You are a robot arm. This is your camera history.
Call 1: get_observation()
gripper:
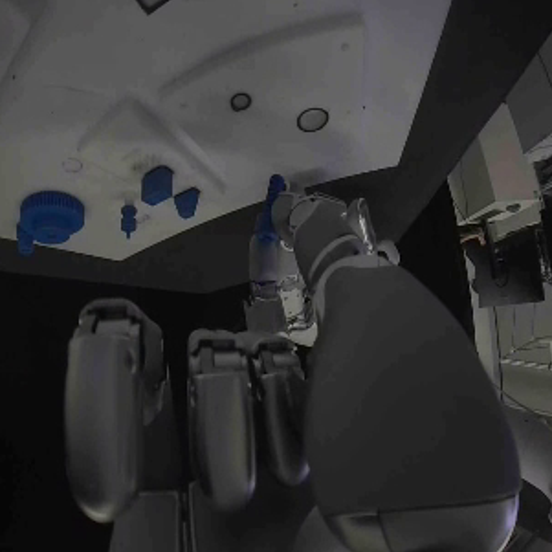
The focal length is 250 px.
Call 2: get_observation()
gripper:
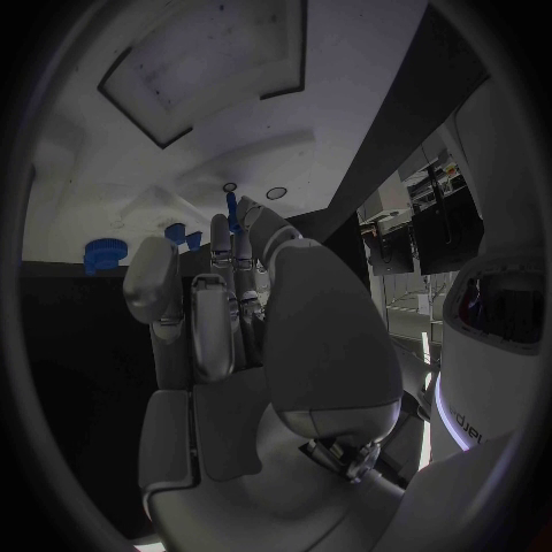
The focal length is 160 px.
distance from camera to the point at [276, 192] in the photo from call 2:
15.1 cm
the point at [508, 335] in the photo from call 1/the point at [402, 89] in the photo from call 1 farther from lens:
the point at [508, 335] in the photo from call 1
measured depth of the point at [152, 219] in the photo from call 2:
12.2 cm
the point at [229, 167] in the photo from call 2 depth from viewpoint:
9.8 cm
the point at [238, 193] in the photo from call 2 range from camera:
13.5 cm
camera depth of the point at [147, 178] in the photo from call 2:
8.3 cm
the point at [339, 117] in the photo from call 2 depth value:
7.5 cm
